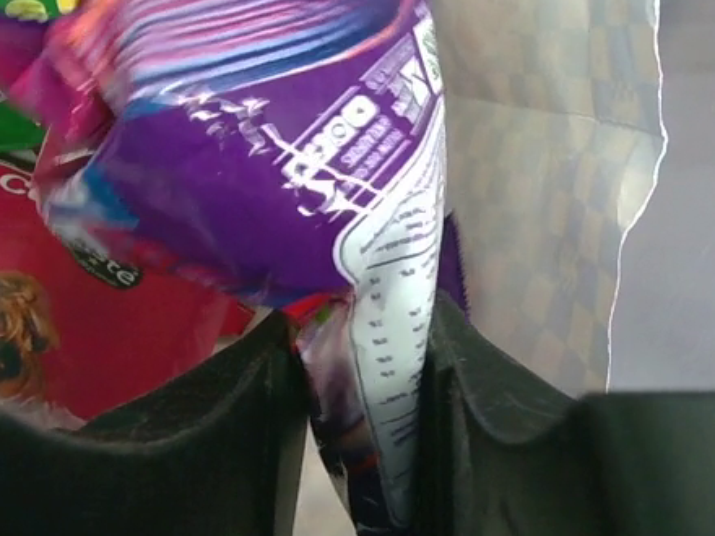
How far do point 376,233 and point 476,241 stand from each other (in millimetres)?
108

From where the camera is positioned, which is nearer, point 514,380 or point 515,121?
point 514,380

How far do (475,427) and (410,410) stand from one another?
1.69 inches

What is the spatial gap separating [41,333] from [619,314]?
348 mm

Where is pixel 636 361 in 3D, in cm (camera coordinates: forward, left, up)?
(39.5, -17.6, -5.9)

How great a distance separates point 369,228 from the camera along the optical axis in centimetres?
10.0

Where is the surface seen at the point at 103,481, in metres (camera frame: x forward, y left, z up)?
(0.043, 0.016, -0.014)

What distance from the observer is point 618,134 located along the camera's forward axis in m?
0.151

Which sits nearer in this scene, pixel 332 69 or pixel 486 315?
pixel 332 69

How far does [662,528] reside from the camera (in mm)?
30

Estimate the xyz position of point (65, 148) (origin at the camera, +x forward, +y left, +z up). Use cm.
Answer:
(10.3, 4.6, 1.9)

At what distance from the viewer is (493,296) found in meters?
0.190

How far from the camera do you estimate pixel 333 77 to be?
0.098m

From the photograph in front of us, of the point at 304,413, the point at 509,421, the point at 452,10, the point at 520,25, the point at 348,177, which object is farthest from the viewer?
the point at 452,10

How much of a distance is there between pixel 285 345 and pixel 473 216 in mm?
114

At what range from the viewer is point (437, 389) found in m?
0.093

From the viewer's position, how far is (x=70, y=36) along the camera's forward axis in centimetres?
10.1

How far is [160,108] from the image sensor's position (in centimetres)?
9.1

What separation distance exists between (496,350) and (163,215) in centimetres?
5.5

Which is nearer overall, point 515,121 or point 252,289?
point 252,289

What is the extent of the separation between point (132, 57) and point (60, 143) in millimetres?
20

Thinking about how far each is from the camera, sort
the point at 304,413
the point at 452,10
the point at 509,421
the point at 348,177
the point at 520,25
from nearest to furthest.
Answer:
the point at 509,421 → the point at 348,177 → the point at 304,413 → the point at 520,25 → the point at 452,10

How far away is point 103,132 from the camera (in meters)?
0.100
